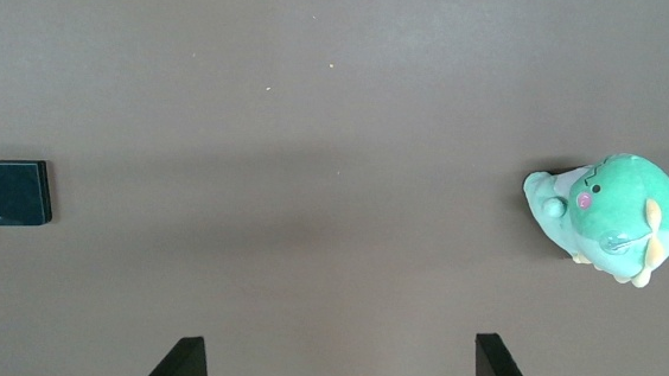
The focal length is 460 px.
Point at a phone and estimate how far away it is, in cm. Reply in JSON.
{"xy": [17, 195], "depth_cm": 57.5}
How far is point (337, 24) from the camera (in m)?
0.56
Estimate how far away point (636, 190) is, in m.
0.43
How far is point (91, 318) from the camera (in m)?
0.63
